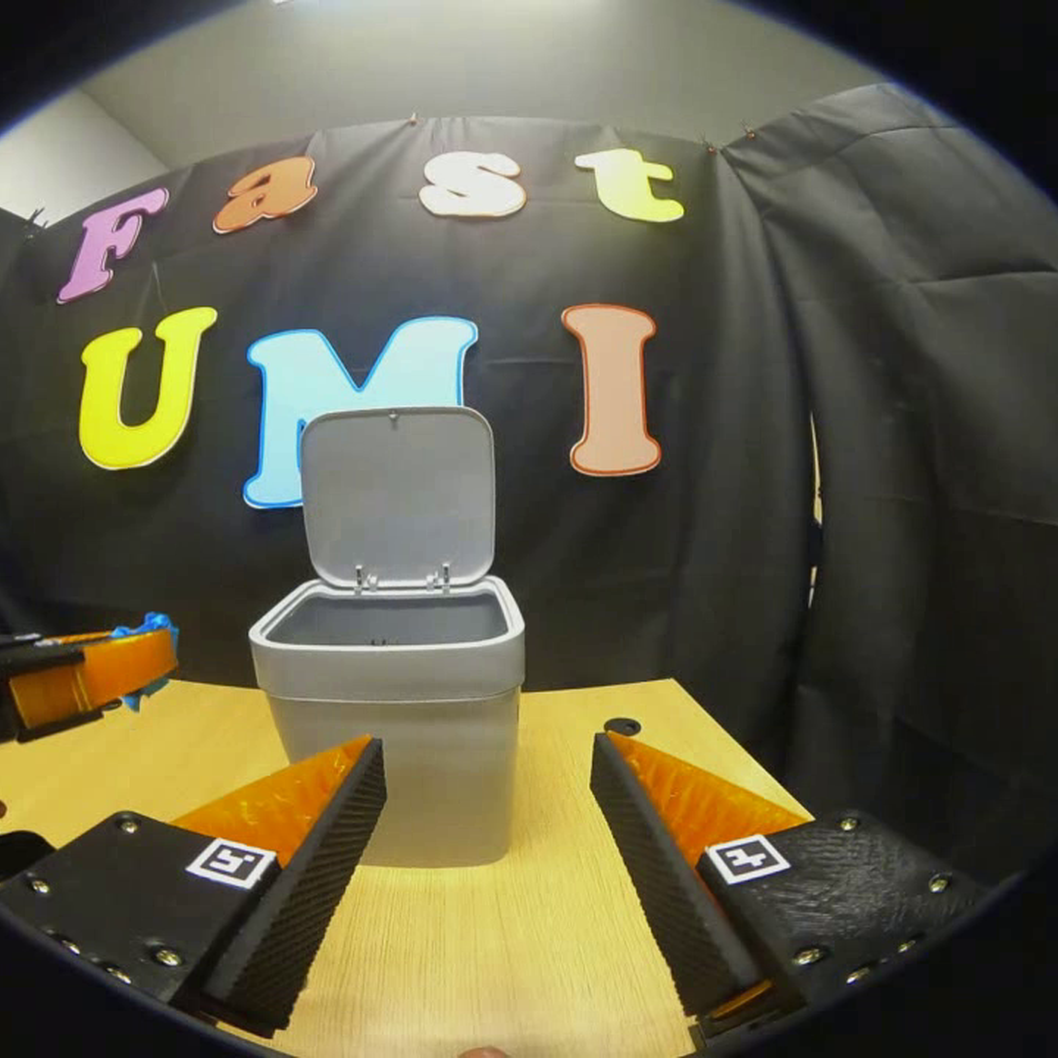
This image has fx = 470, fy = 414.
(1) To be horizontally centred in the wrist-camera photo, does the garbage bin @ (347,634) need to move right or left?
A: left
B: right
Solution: B: right
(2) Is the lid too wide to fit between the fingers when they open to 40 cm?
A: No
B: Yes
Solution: A: No
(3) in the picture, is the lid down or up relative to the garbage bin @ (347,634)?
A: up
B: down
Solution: A: up
